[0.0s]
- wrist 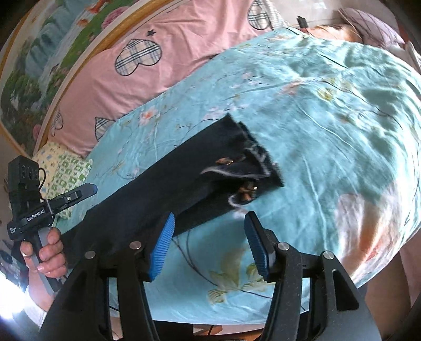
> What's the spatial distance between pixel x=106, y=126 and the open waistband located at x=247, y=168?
I get 805 millimeters.
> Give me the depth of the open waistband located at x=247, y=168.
Its depth is about 122 millimeters.
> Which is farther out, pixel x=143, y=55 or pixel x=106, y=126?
It's pixel x=106, y=126.
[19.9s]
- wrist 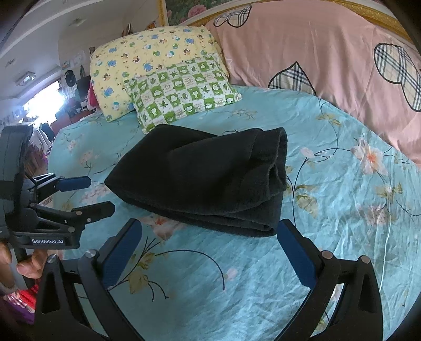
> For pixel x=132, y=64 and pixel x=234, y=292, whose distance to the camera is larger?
Pixel x=132, y=64 lies farther out.
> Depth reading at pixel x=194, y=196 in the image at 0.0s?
Somewhere near 144 millimeters.
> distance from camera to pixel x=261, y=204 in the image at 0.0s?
About 126 millimeters.
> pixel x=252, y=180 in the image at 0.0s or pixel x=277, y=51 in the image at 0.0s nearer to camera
Pixel x=252, y=180 in the image at 0.0s sits closer.
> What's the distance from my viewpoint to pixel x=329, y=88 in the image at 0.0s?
About 143 millimeters.
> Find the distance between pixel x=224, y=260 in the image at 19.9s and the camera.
Around 161 millimeters.
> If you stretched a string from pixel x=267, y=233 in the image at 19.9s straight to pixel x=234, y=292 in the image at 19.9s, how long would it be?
About 76 millimeters apart.
